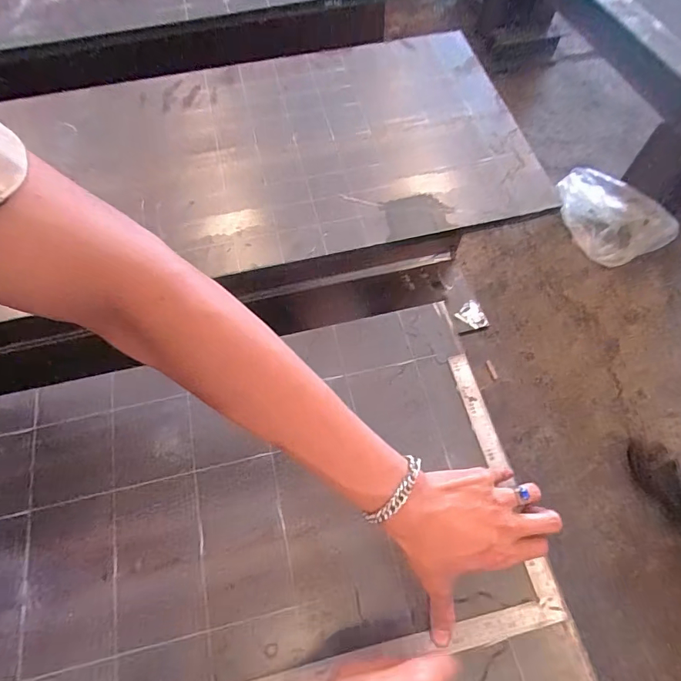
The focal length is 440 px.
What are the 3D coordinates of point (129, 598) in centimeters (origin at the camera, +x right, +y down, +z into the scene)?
(-19.2, 23.5, 39.7)

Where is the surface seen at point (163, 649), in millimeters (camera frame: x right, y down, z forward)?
(-153, 268, 379)

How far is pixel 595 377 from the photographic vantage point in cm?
130.5

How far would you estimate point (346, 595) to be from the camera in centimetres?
39.6

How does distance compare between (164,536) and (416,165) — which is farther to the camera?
(416,165)

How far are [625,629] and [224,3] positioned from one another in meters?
1.665

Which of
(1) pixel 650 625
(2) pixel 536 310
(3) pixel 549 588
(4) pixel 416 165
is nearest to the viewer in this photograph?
(3) pixel 549 588

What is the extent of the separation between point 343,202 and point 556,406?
99.6cm

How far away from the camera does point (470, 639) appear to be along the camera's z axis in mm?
380

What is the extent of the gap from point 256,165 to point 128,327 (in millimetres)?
501

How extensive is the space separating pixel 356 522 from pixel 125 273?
12.49 inches

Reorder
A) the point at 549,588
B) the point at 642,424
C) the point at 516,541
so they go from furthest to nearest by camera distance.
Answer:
the point at 642,424 > the point at 549,588 > the point at 516,541

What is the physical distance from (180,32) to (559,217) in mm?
1336

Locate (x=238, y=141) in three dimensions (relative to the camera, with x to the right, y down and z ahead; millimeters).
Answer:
(-159, -311, 682)

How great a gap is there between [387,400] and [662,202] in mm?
1500

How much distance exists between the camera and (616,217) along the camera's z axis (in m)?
1.493

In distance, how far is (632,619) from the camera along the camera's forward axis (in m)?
1.053

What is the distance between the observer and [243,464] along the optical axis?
0.447m

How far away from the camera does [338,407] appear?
292 mm

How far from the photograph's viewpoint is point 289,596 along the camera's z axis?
0.395 meters

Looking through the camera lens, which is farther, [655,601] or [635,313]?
[635,313]

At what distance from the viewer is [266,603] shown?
0.393m
